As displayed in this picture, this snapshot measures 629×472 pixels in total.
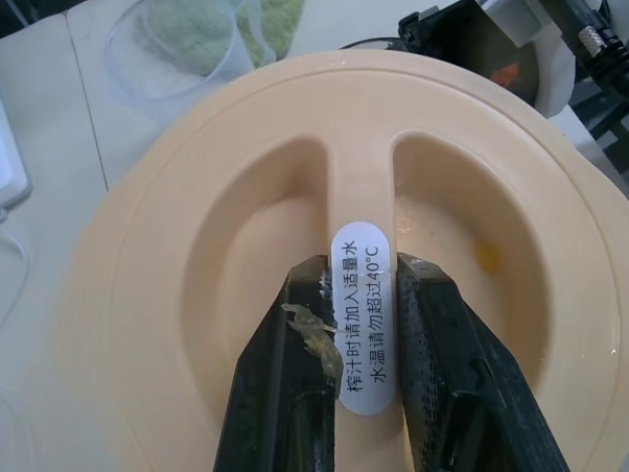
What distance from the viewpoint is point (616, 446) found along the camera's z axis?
86 mm

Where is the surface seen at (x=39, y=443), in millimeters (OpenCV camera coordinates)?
(-205, 155, 306)

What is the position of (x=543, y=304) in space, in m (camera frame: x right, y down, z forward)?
(0.055, 0.016, 0.097)

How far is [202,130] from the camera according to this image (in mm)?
116

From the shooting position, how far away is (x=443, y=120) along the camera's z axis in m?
0.112

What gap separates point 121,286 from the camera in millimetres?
103

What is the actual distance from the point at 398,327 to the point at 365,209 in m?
0.029

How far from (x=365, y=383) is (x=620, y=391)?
57 mm

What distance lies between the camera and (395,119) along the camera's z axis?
0.367 feet

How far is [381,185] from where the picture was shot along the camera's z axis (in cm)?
10.3

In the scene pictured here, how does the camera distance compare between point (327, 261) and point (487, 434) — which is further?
point (327, 261)

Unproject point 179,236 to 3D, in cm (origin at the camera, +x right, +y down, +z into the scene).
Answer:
(-3.5, 0.0, 10.7)

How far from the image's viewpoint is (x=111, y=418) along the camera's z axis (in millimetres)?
93

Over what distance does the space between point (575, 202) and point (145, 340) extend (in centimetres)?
11.3

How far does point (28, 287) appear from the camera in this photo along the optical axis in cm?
34.9

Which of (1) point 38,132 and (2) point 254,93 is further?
(1) point 38,132

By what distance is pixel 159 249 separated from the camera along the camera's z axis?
10.6 centimetres

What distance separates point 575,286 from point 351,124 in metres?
0.069

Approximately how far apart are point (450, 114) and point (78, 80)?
1.402 feet

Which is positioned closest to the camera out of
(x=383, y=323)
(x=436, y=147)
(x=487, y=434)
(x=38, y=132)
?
(x=487, y=434)

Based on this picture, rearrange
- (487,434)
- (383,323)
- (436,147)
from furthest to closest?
(436,147) → (383,323) → (487,434)

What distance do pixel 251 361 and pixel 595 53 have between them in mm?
132
